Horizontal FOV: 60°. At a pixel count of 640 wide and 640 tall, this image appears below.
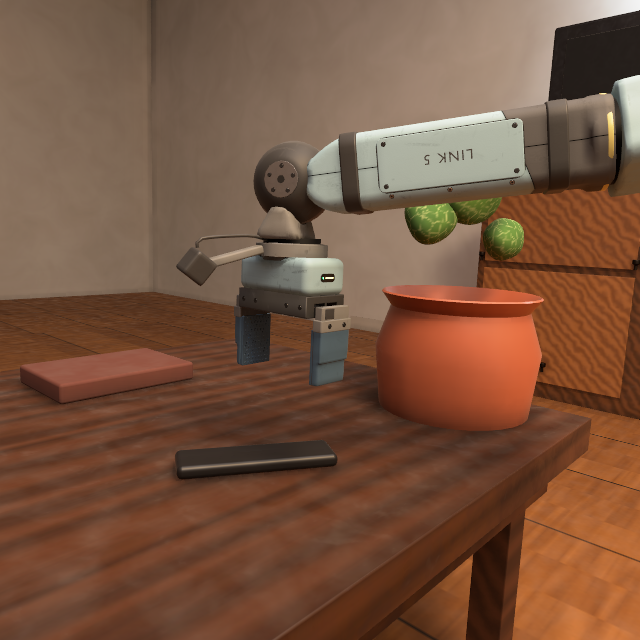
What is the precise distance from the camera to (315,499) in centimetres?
52.3

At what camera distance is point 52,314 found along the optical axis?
4112mm

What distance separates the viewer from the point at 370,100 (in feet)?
12.316

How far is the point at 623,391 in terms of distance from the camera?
2187 mm

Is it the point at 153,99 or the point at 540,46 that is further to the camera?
the point at 153,99

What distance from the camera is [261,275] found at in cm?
52.8

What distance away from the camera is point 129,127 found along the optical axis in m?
5.408

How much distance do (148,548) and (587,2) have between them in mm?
3331

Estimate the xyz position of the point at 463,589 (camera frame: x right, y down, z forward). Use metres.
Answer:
(0.278, 0.522, 1.067)

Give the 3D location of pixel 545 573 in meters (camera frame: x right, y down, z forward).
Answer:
(0.462, 0.520, 1.129)

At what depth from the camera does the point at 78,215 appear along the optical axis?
5155mm

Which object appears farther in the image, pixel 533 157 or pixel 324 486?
pixel 324 486

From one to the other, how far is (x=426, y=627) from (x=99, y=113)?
5384 millimetres

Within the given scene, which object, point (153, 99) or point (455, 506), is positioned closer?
point (455, 506)

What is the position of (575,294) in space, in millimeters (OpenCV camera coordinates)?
(1052, -105, 2268)

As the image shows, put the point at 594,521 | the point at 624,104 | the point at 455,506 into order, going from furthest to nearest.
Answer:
1. the point at 594,521
2. the point at 455,506
3. the point at 624,104

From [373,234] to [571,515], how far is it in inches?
106.32

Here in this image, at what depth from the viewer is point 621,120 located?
0.413 meters

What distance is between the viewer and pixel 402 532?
470 millimetres

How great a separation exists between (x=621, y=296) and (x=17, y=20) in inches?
197.70

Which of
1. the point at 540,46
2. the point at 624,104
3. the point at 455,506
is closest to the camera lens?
the point at 624,104

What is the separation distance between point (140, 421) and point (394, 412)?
0.344m

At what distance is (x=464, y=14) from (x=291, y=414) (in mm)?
3273
